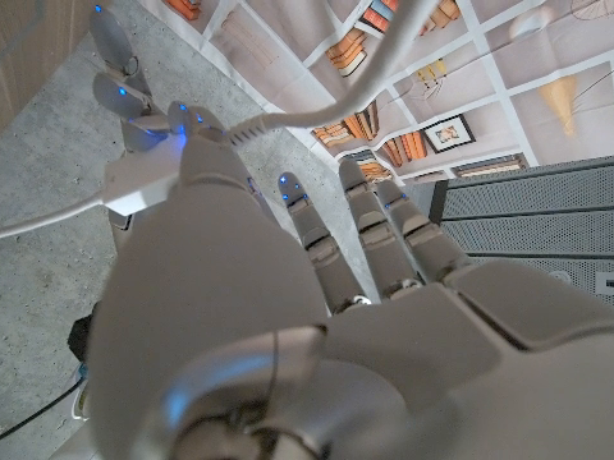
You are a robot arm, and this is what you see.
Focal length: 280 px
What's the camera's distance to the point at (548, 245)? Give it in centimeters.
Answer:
115.4 cm
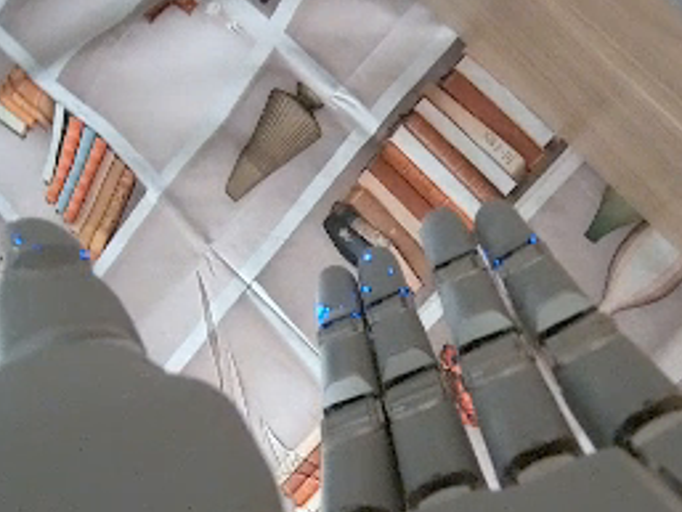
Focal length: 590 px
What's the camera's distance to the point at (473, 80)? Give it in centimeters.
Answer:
59.8 cm
